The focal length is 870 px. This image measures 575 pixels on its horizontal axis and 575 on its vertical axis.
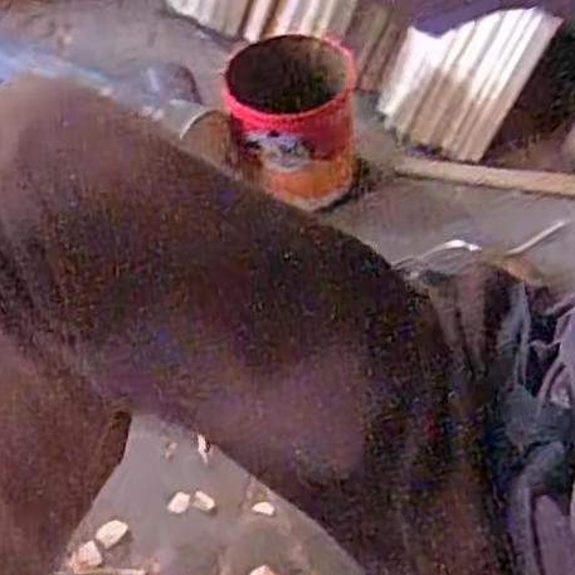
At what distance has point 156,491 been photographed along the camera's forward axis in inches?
32.09

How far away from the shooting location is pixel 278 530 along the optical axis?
2.581 ft

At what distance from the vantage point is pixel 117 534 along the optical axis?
793 millimetres

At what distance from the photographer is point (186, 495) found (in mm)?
813

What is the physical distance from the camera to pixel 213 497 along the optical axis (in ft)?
2.664

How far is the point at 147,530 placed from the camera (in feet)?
2.612

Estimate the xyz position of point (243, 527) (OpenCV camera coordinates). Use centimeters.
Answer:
(-4.0, 21.8, 79.4)

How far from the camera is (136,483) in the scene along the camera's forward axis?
81.8 centimetres

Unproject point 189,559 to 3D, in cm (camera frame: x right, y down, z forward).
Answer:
(-8.8, 24.4, 78.0)

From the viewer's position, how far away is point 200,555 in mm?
783

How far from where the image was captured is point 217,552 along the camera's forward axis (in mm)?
783
